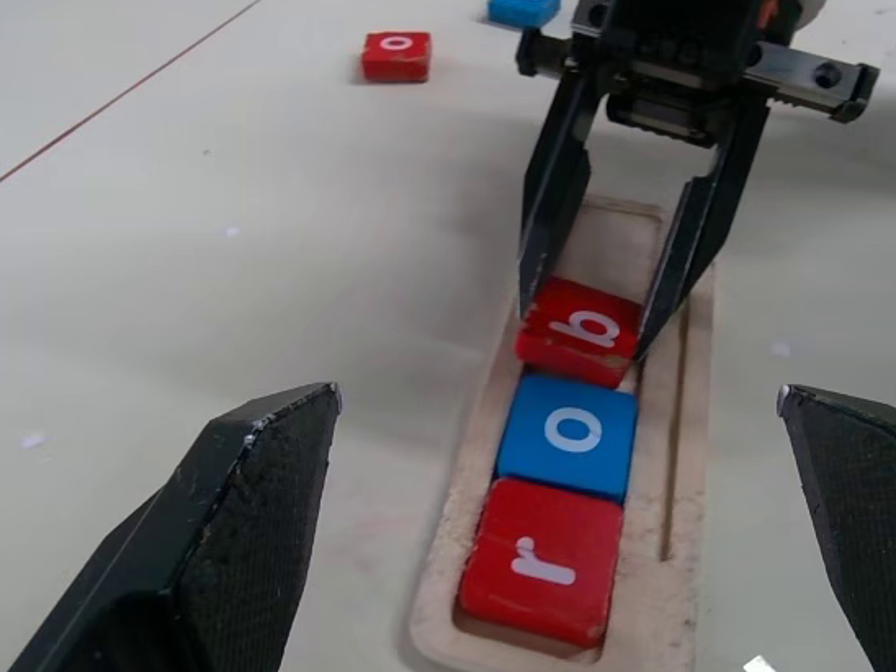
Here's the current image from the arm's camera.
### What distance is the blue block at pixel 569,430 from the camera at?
16.0 centimetres

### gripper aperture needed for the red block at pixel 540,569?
3.0 centimetres

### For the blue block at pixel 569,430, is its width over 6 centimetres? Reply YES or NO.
NO

